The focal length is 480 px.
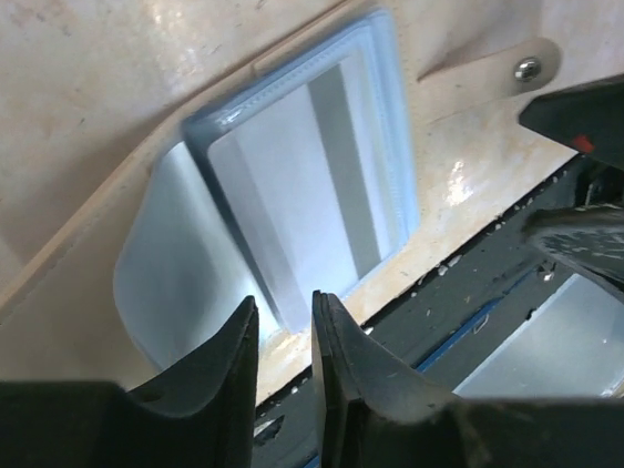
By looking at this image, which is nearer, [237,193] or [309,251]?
[237,193]

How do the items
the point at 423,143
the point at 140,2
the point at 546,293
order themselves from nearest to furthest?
the point at 140,2 → the point at 423,143 → the point at 546,293

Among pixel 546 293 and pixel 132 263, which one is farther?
pixel 546 293

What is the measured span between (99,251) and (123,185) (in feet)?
0.065

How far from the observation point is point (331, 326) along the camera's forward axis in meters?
0.118

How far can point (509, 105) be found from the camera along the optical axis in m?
0.229

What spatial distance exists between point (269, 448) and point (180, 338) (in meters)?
0.104

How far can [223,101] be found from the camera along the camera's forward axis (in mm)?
132

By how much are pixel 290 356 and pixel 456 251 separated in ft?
0.369

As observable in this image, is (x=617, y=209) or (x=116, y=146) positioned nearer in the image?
(x=116, y=146)

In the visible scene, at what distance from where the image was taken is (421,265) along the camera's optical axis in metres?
0.243

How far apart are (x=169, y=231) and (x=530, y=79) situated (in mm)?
150

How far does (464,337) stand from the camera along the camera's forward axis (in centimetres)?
30.3

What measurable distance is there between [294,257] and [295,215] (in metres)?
0.016

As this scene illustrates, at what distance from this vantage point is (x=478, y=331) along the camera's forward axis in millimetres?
309

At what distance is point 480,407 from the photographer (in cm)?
3.8

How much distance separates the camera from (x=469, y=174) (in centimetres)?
23.4

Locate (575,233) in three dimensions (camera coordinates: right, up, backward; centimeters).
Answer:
(7.9, 0.0, -14.6)

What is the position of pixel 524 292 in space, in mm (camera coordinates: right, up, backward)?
(144, -40, -330)

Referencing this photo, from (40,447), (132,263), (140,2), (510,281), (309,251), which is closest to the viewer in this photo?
(40,447)

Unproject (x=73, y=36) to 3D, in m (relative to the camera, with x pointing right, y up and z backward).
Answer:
(-0.053, 0.044, -0.104)

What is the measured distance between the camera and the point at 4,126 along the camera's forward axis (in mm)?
103

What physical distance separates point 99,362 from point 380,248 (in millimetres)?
110
